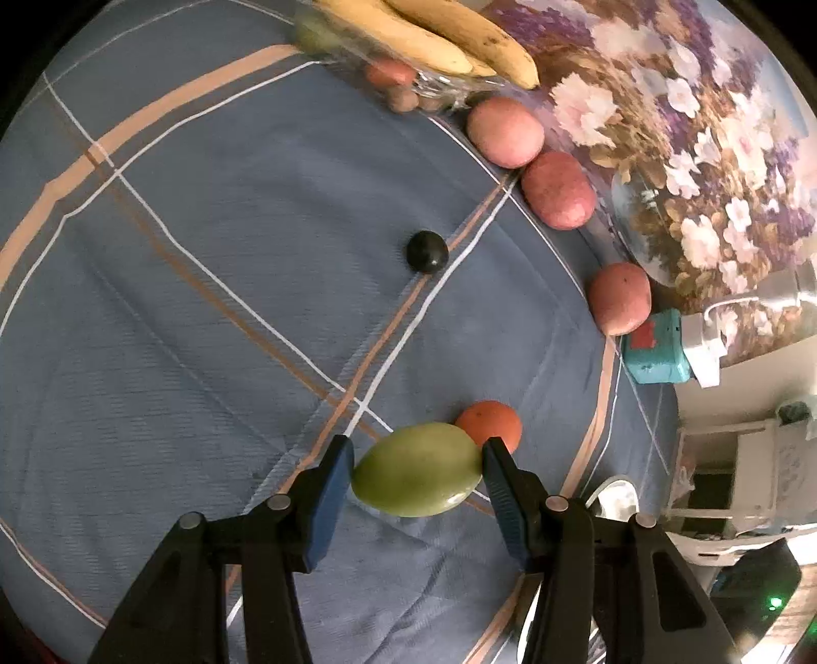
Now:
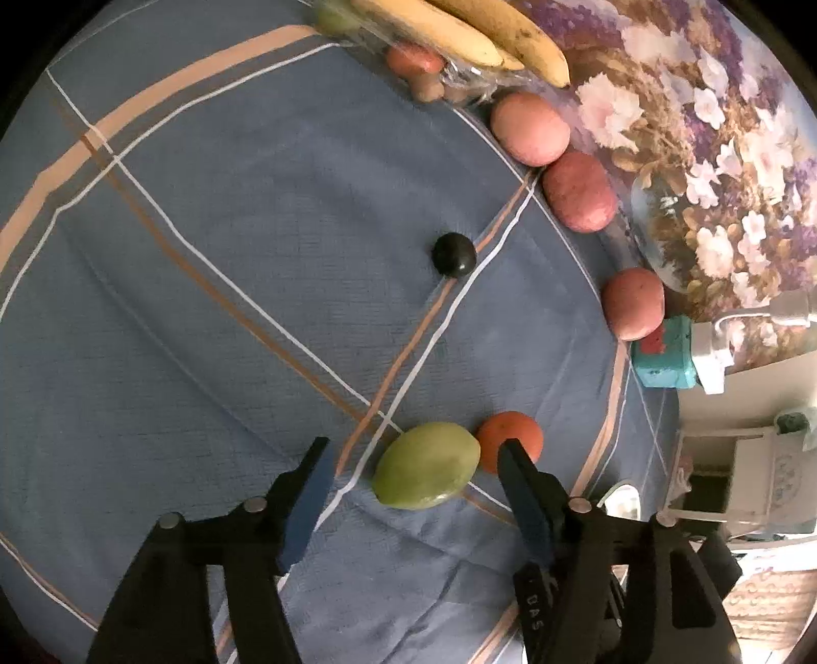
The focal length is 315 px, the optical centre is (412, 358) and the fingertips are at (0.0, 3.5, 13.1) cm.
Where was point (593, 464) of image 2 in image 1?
[584, 460]
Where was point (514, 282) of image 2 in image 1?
[490, 277]
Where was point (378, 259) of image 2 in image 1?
[353, 256]
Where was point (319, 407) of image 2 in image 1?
[296, 392]
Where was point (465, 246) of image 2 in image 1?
[436, 243]
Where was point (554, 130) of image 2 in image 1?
[529, 131]
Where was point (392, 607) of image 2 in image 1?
[376, 600]
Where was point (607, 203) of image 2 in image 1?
[585, 198]
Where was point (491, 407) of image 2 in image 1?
[470, 396]
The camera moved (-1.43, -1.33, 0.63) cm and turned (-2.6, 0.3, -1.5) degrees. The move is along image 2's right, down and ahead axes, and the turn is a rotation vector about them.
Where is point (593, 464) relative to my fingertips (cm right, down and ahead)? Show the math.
In image 1: (584, 460)
Lens distortion: too large to triangulate
Estimated depth ≈ 25.2 cm
Right of the camera ≈ 17.2 cm
Down from the camera ≈ 10.0 cm
From the fingertips = (right, down, depth) − fingertips = (17.2, 10.0, 25.2) − (0.0, 3.5, 13.1) = (17.2, 6.5, 12.1) cm
Between the fingers? no
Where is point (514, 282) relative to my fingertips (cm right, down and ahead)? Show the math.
In image 1: (490, 277)
Lens distortion: too large to triangulate
Estimated depth ≈ 20.4 cm
Right of the camera ≈ 7.0 cm
Down from the camera ≈ -5.2 cm
From the fingertips = (right, down, depth) − fingertips = (7.0, -5.2, 20.4) − (0.0, 3.5, 13.1) = (7.0, -8.7, 7.3) cm
Between the fingers? no
